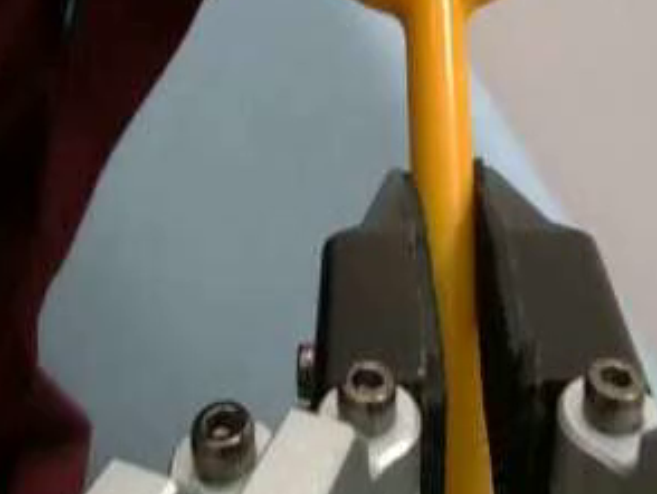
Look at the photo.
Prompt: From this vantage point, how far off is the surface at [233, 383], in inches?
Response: Close to 22.5 in.

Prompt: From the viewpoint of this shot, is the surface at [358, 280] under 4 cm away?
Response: No

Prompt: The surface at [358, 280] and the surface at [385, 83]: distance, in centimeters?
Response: That's roughly 44.8 cm.

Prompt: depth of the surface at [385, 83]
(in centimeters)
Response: Its depth is about 53.8 cm.

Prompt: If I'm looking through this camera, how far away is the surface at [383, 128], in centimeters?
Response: I'd estimate 53.7 cm.

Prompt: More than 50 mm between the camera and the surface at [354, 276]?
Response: Yes

